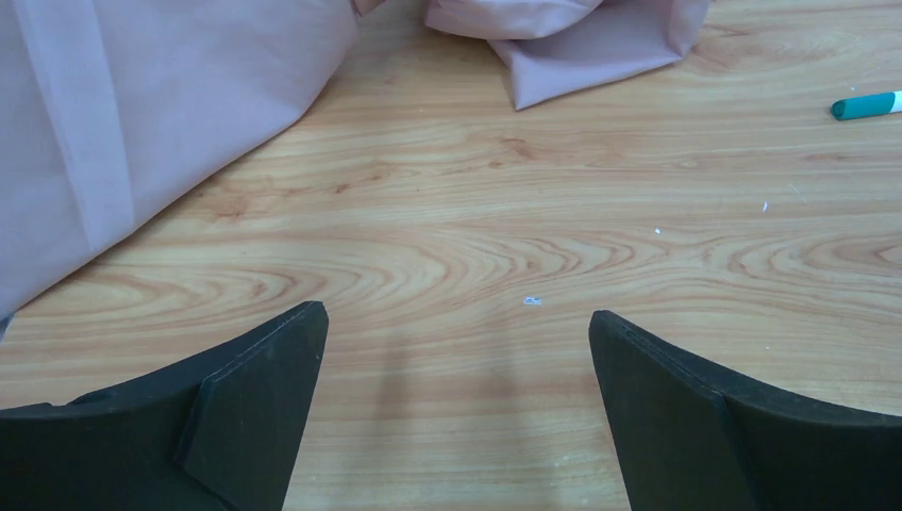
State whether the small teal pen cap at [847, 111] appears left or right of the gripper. right
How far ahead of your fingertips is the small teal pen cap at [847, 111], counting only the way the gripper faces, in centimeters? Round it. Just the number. 17
